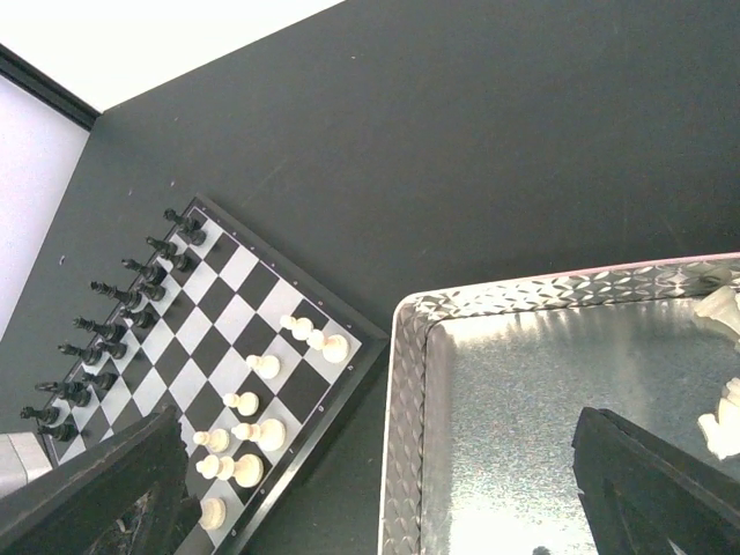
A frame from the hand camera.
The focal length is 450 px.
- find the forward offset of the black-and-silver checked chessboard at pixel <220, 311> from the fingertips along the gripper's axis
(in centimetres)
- 24.4 cm
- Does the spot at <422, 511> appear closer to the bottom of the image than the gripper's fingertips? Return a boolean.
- True
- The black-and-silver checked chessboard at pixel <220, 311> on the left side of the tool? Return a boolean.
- True
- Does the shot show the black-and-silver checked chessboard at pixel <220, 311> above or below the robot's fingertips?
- Above
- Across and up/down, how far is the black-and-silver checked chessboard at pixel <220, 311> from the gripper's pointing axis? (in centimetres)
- Left: 12.5 cm, down: 11.2 cm
